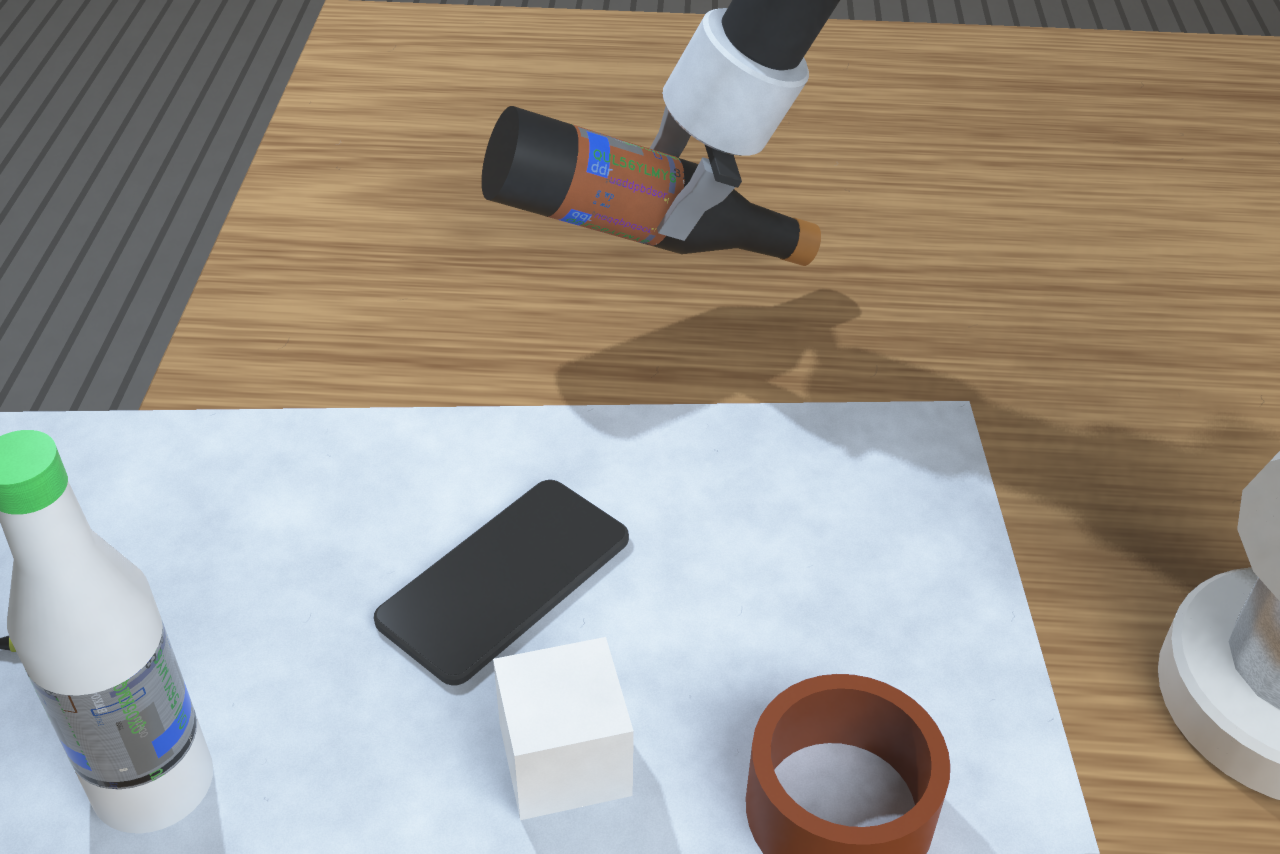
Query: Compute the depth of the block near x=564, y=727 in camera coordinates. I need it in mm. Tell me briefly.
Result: It's roughly 667 mm from the lens.
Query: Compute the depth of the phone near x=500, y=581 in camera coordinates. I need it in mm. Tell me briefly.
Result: It's roughly 793 mm from the lens.
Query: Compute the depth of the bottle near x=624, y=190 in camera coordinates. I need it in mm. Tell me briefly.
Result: It's roughly 882 mm from the lens.
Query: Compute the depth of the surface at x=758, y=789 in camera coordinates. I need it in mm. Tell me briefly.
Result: It's roughly 662 mm from the lens.
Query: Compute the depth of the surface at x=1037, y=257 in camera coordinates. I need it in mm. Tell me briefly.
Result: It's roughly 1029 mm from the lens.
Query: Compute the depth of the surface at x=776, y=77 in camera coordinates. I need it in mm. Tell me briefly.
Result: It's roughly 828 mm from the lens.
